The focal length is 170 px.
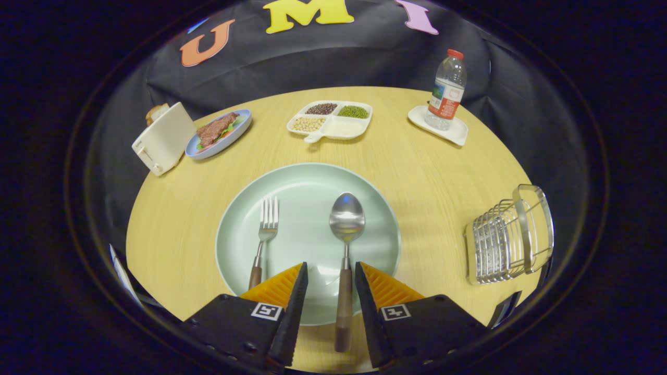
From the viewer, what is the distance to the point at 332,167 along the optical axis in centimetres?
20.1

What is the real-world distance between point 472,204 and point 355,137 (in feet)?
0.725

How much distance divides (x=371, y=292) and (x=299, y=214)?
0.417ft

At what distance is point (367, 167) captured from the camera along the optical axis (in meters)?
0.233

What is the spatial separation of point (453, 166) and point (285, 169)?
0.261 metres

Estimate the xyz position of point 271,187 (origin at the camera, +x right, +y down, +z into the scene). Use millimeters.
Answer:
(-87, -6, 206)

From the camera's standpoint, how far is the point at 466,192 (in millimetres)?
195

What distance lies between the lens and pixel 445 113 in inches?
9.79

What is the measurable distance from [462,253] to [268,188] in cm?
26.1

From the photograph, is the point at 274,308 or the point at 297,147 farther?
the point at 297,147

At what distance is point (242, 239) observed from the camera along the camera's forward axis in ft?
0.549

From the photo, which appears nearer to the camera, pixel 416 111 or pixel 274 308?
pixel 274 308

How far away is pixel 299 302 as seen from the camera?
0.283ft

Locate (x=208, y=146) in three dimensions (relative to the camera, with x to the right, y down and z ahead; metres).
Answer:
(-0.290, -0.117, 0.277)

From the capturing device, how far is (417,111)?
0.331 meters

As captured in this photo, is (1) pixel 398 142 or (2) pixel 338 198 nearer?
(2) pixel 338 198

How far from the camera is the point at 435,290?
0.402 ft

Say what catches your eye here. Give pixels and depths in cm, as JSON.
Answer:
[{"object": "spoon", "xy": [346, 245], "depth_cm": 16.1}, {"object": "plate", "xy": [234, 245], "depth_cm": 16.0}]
